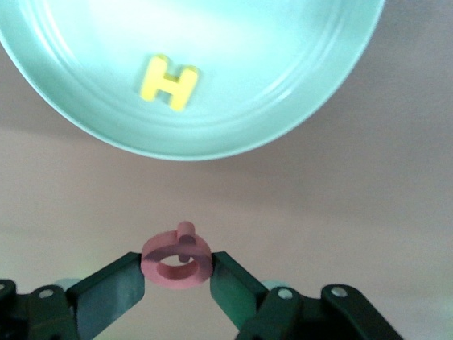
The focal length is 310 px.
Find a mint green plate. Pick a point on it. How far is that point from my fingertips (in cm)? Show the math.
Where the fingertips would meet: at (178, 268), depth ≈ 16.4 cm
Mint green plate: at (273, 27), depth ≈ 18.2 cm
Ahead = object depth - fingertip depth = 18.2 - 16.4 = 1.8 cm
Right of the fingertips ≈ 5.4 cm
Down from the fingertips ≈ -13.4 cm
Straight-line distance = sqrt(ahead^2 + right^2 + down^2) = sqrt(1.8^2 + 5.4^2 + (-13.4)^2) = 14.6 cm
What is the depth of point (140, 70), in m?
0.20
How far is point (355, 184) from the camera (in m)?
0.27
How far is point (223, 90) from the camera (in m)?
0.21
